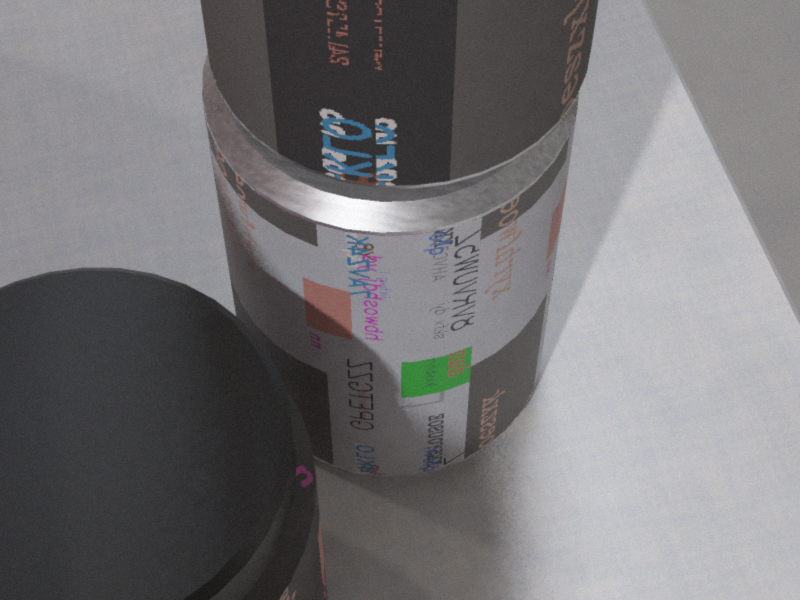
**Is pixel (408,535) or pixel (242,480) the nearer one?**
pixel (242,480)

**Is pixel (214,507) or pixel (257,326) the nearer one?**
pixel (214,507)

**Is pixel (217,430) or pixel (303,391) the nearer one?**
pixel (217,430)

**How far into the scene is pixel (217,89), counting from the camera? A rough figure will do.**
32 cm

